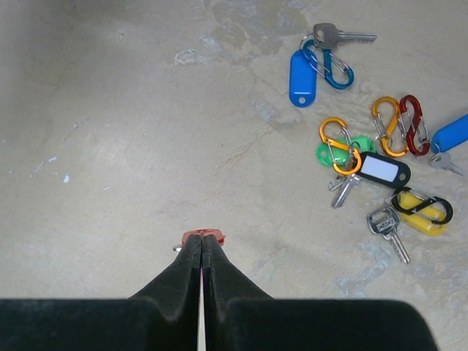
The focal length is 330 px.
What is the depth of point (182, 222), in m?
0.290
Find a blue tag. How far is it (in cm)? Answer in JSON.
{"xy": [302, 82], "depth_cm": 27.8}
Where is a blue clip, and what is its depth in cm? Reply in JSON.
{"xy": [330, 59], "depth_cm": 27.5}
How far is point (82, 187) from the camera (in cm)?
29.5
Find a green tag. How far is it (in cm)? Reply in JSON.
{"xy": [364, 143], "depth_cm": 27.6}
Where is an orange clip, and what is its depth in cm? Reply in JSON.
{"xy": [332, 143], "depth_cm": 27.4}
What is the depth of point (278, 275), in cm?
28.8
